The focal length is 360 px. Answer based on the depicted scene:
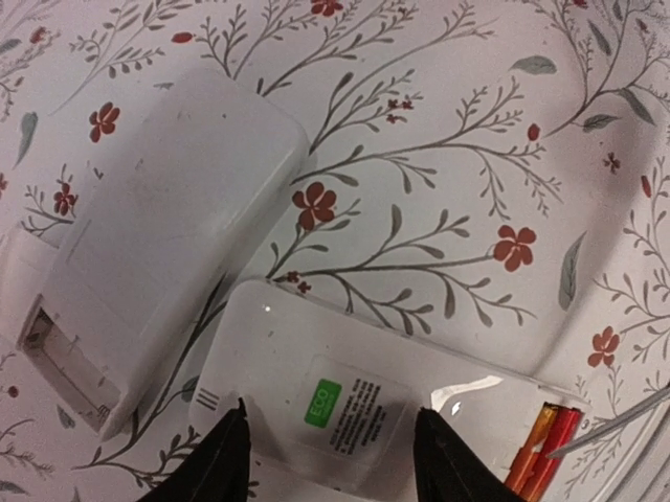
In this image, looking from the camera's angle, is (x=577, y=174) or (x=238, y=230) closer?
(x=238, y=230)

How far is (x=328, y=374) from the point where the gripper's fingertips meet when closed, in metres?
0.016

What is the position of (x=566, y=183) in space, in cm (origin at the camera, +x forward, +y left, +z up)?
(12.1, -9.4, 2.5)

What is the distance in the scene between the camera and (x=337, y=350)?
3.86 inches

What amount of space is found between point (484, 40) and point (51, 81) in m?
0.200

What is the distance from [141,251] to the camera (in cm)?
9.8

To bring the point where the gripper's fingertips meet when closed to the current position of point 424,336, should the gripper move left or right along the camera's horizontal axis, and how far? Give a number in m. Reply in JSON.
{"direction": "right", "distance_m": 0.031}

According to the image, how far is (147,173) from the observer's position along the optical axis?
0.100 meters

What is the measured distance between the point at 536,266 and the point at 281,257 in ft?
0.304

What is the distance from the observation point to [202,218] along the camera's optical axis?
9.9 centimetres

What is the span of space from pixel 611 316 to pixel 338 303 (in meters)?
0.116

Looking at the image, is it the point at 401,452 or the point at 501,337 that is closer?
the point at 401,452

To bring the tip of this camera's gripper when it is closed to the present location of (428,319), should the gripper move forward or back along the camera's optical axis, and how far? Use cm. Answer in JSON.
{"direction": "forward", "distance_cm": 2.2}

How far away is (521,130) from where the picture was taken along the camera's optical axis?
123 millimetres

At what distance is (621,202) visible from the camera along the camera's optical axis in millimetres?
121

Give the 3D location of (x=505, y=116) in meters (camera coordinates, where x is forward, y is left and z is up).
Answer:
(0.123, -0.068, 0.051)

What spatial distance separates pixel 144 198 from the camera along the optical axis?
0.099 meters

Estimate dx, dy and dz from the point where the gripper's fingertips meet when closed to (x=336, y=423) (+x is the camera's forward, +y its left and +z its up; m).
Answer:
(0.001, -0.001, 0.001)

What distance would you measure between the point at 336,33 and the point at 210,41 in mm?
51

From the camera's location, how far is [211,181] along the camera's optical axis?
100 millimetres

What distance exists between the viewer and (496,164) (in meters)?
0.121

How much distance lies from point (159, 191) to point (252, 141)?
32 mm

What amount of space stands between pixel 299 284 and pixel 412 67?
92mm

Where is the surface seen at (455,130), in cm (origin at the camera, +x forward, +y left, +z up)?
(12.2, -4.6, 4.3)
